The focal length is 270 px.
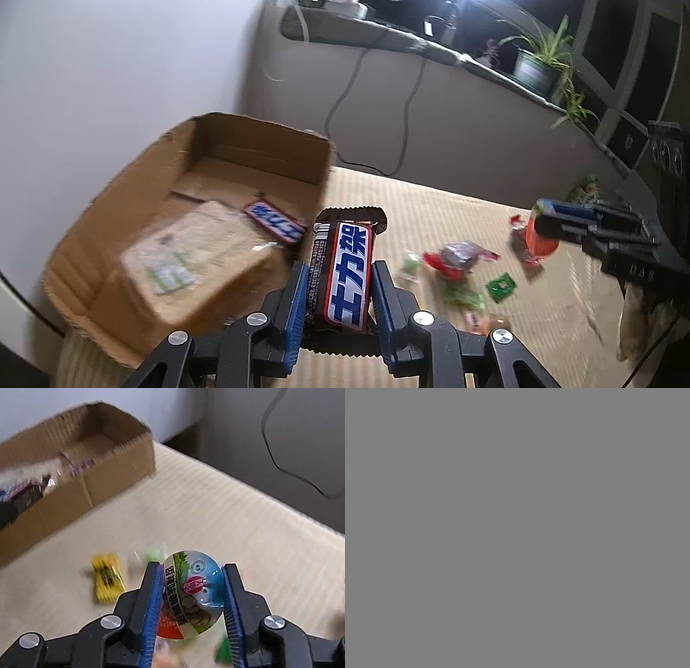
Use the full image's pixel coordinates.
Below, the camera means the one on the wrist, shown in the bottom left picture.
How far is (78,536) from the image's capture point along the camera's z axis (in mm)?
290

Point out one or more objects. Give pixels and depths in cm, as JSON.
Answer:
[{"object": "tabletop", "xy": [318, 542], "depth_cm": 25.9}, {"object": "yellow packet", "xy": [107, 578], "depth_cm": 24.6}, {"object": "round snack packet", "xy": [192, 592], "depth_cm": 10.9}]

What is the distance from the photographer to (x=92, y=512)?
1.022 feet

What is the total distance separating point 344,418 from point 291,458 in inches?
6.56

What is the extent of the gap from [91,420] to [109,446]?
6.3cm

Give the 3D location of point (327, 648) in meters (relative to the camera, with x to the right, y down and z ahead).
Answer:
(0.048, 0.039, 0.069)

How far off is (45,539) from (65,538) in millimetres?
26

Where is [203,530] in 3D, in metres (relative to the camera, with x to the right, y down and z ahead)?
(0.033, 0.002, 0.284)

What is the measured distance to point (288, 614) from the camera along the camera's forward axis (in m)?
0.215

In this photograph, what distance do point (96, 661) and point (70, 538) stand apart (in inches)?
9.61

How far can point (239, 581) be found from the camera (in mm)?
106

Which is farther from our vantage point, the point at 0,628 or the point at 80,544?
the point at 80,544

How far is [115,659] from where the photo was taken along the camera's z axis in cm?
6.9

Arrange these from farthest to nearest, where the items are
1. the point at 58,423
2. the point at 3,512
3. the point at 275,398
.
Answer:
1. the point at 275,398
2. the point at 58,423
3. the point at 3,512

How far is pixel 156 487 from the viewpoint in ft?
1.090

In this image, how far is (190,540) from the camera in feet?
0.909

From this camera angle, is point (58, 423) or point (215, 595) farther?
point (58, 423)

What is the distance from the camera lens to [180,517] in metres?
0.298
